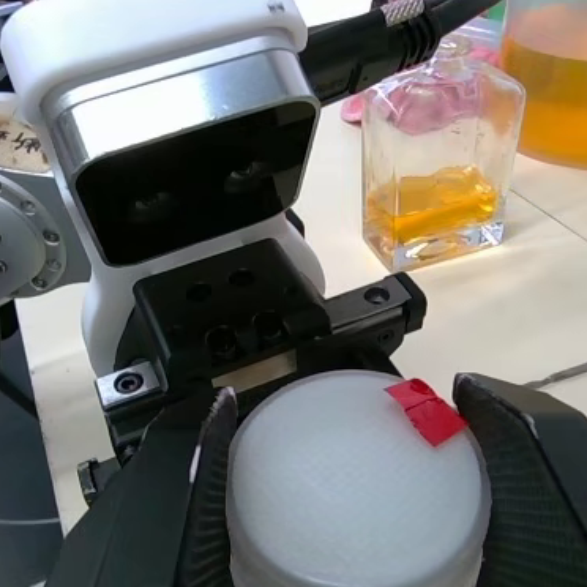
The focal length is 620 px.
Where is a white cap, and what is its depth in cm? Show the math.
Pixel: (357, 485)
Edges: (228, 512), (485, 530)
Size in the image = √((485 - 228)² + (530 - 512)²) = 258 px
Real size ≈ 3.3 cm
Distance from the camera = focal length · real size / size in the image = 620 · 3.3 / 258 = 7.9 cm
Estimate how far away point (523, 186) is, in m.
0.511
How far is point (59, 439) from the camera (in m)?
0.348
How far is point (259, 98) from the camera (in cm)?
9.1
